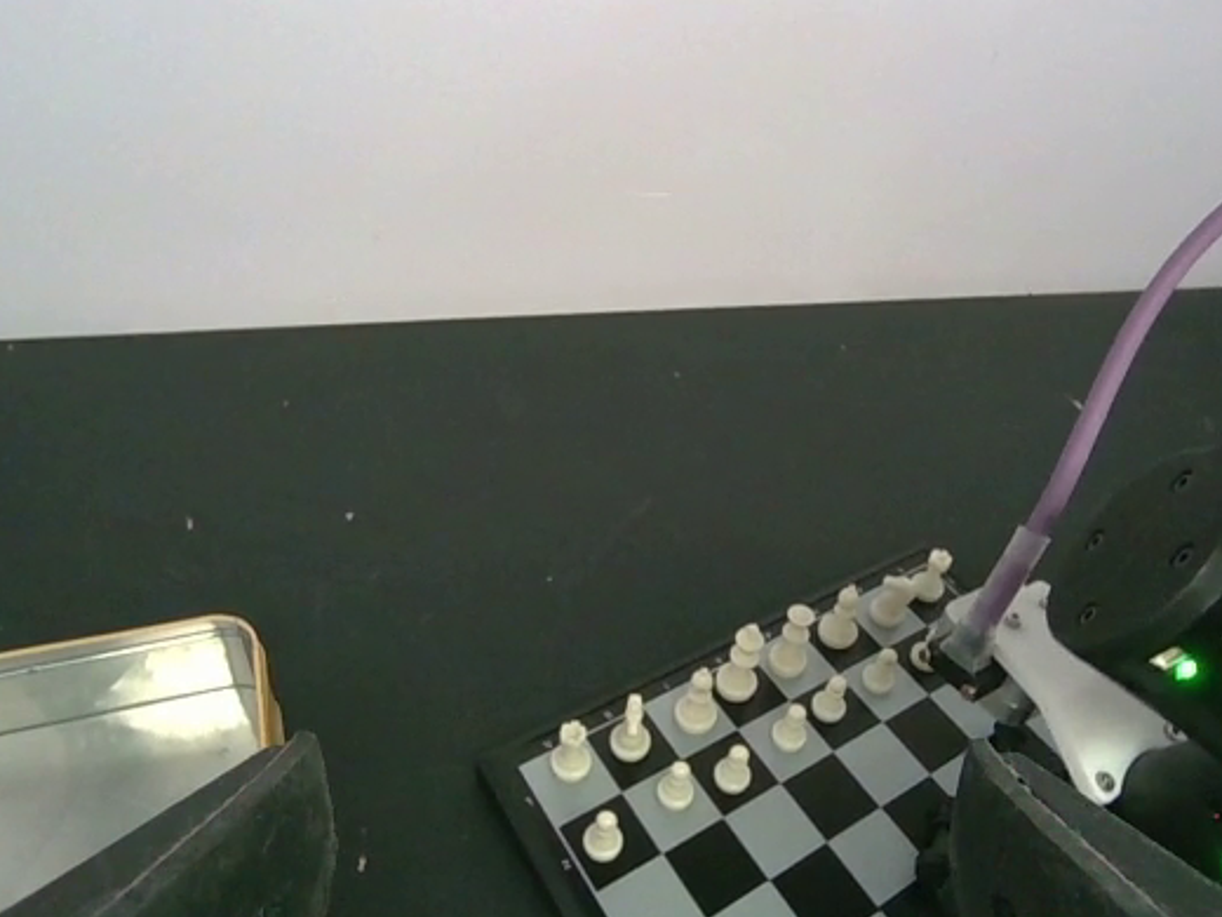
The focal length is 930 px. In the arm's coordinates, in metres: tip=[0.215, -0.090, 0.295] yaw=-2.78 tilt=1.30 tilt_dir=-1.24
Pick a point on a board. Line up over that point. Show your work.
Board: pixel (734, 911)
Where the gripper would land: below the image
Error right in the image ≈ 0.065 m
Error up in the image ≈ 0.111 m
Image right, in the arm's axes = (cos(yaw), sin(yaw)) = (cos(-2.78), sin(-2.78)) = (-0.935, -0.354)
Image up, in the arm's axes = (-sin(yaw), cos(yaw)) = (0.354, -0.935)
Move = error right × image right + error up × image up = 0.065 × (-0.935, -0.354) + 0.111 × (0.354, -0.935) = (-0.021, -0.127) m
Goal = tip + move = (0.215, -0.090) + (-0.021, -0.127) = (0.194, -0.217) m
Length of the move = √((-0.021)² + (-0.127)²) = 0.129 m
Lined up already (within 0.02 m)? 0.129 ≥ 0.02, so no
